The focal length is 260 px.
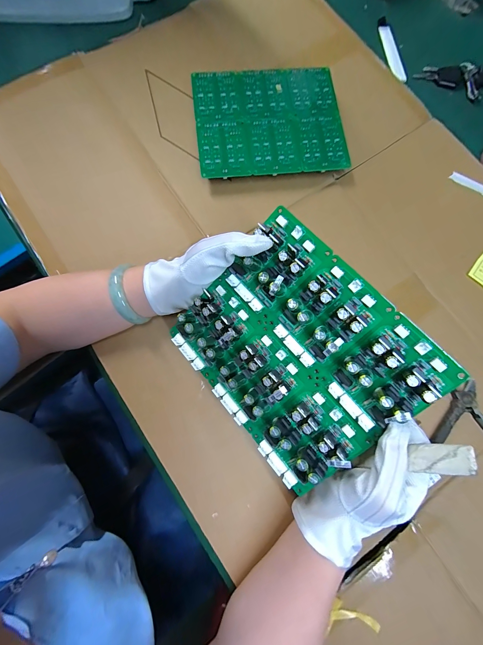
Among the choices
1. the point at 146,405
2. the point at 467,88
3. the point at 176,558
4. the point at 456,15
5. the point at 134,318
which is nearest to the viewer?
the point at 134,318

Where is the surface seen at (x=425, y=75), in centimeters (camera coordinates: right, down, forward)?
(31.2, -41.8, 44.2)

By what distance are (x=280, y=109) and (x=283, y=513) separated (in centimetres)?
53.4

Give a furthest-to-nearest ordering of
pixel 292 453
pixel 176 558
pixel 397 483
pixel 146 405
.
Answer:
pixel 176 558 → pixel 146 405 → pixel 292 453 → pixel 397 483

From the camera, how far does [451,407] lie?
323 mm

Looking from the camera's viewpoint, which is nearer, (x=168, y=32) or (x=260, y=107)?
(x=260, y=107)

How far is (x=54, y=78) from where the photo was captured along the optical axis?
0.399 m

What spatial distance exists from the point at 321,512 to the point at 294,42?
26.36 inches

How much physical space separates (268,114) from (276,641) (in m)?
0.597

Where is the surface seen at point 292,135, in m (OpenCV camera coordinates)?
(0.073, -0.269, 0.376)

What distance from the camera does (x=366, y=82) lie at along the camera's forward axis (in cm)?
42.8

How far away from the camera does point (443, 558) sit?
297 mm

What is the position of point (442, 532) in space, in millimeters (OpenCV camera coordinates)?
(232, 243, 302)

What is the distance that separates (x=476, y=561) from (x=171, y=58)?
86.9 centimetres

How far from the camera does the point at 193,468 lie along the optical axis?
32.1 cm

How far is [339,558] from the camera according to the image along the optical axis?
222 mm

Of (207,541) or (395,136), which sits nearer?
(207,541)

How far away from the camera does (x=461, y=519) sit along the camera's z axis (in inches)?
12.03

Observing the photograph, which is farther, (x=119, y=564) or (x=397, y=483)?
(x=119, y=564)

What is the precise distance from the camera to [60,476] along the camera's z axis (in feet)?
0.945

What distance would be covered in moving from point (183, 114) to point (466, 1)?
1.787 feet

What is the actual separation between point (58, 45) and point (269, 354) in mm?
652

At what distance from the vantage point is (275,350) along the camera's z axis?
0.254 metres
